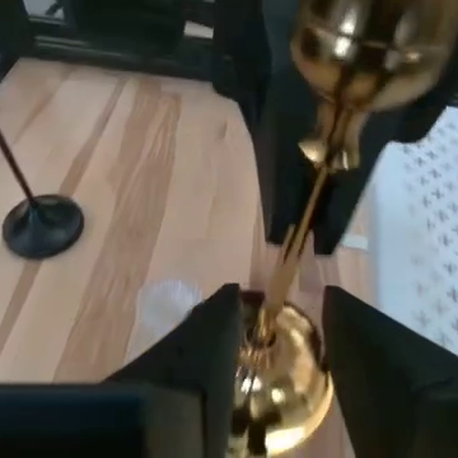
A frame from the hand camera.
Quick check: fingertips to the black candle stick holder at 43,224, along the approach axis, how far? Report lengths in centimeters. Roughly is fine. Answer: The black candle stick holder at 43,224 is 24 cm ahead.
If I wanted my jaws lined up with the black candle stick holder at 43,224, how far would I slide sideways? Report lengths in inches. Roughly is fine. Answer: For the black candle stick holder at 43,224: 7 in to the left.
